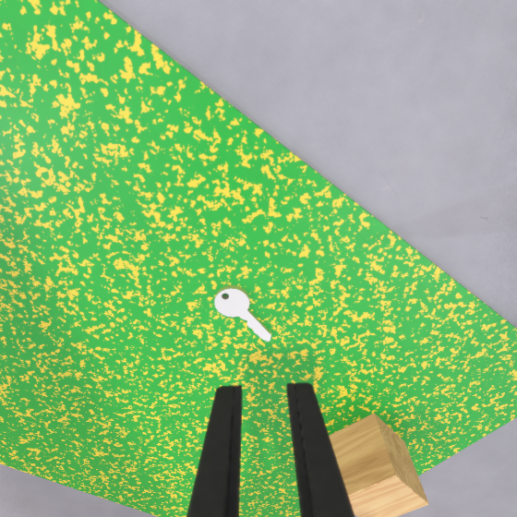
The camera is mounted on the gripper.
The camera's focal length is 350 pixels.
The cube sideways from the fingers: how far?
7.0cm to the right.
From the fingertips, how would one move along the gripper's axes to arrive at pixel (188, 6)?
About 2.6cm to the left, 10.9cm up and 7.6cm forward.
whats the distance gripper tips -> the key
The gap is 8.2cm.
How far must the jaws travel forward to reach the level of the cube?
Roughly 5.1cm ahead of the tips.
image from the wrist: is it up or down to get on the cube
Down.
